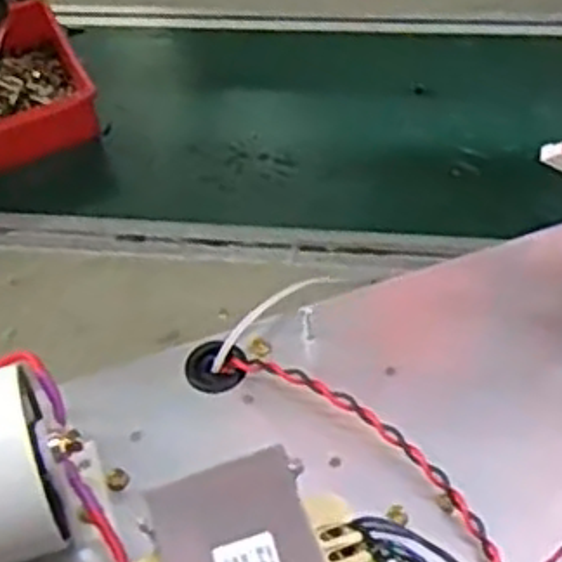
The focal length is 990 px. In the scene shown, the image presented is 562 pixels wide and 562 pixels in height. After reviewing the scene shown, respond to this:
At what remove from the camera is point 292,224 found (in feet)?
3.068

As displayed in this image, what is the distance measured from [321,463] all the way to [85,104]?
0.578m

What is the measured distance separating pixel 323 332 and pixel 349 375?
2.7 centimetres

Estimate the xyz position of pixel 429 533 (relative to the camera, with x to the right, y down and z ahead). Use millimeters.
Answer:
(63, 107, 426)

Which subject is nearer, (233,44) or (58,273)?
(58,273)

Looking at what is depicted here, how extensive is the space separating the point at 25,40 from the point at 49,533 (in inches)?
28.74

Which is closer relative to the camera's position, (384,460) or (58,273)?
(384,460)

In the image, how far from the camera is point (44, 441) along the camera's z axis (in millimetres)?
408

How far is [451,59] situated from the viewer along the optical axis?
980mm

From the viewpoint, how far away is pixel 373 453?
444mm

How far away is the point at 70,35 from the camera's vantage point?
41.20 inches

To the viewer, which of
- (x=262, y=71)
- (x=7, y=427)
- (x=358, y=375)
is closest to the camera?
(x=7, y=427)

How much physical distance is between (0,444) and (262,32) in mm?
765

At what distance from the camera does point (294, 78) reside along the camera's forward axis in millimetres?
1041

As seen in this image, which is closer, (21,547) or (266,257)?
(21,547)

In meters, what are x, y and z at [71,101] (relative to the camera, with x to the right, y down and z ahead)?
(-0.196, -0.168, 0.914)

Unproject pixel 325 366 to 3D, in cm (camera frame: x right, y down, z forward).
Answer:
(2.2, 4.3, 50.3)

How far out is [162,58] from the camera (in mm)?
1068

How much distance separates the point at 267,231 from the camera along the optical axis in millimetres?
880

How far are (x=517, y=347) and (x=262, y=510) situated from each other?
224mm

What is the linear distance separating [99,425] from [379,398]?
0.466 ft

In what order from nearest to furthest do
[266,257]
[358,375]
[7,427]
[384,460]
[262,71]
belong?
[7,427], [384,460], [358,375], [266,257], [262,71]

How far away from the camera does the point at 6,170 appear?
3.095 feet
